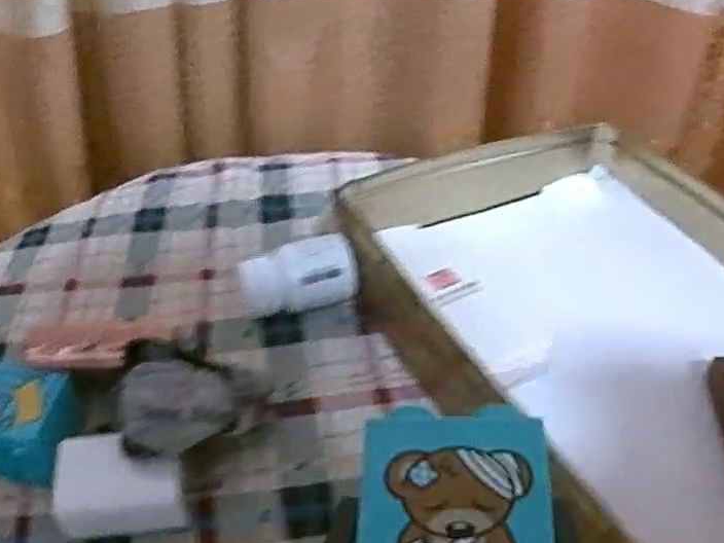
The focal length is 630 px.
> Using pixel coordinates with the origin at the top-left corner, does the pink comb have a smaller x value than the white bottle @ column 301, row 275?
Yes.
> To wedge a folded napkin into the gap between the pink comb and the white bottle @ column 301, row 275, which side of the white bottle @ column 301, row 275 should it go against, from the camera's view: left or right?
Left.
